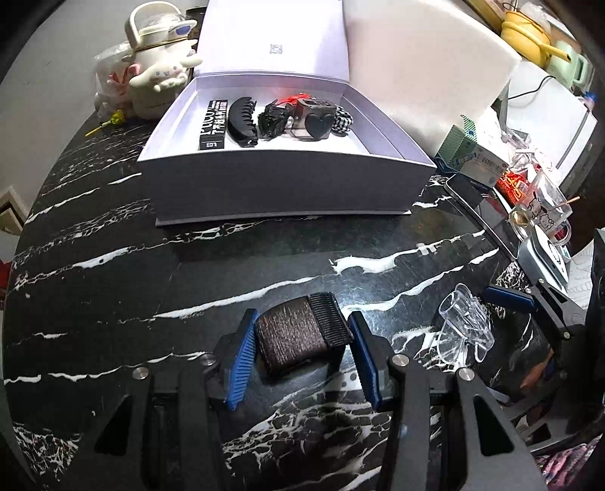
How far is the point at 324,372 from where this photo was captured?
0.12m

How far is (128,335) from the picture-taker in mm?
105

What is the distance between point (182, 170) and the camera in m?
0.12

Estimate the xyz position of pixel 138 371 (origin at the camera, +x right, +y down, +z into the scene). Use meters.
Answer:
(-0.061, 0.043, 0.063)

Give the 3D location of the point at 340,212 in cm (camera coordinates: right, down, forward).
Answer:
(3.2, -3.5, 18.4)

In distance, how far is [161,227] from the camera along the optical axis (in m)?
0.15

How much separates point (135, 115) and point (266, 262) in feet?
1.10

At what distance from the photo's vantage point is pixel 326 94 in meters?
0.28

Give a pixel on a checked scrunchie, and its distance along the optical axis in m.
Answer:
(342,122), 0.246 m

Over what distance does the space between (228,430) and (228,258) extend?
105 mm

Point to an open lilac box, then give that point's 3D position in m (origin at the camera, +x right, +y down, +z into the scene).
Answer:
[287,181], at (-0.009, -0.049, 0.148)

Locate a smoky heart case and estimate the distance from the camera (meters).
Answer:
(314,121), 0.221 meters

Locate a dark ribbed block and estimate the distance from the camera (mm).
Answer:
(297,336), 89 mm

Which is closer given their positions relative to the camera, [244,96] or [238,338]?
[238,338]

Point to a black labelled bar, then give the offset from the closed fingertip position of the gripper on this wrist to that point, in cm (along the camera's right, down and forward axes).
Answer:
(213, 124), offset (-9.1, -17.1, 7.1)

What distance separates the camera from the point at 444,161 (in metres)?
0.28

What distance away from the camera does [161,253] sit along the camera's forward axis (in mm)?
139

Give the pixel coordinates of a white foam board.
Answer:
(423,64)

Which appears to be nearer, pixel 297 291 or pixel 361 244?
pixel 297 291

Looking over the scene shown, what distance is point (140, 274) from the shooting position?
12.8 centimetres

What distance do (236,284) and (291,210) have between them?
0.231ft

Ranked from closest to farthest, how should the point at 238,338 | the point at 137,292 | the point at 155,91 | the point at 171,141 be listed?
the point at 238,338
the point at 137,292
the point at 171,141
the point at 155,91

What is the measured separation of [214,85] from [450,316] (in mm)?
373
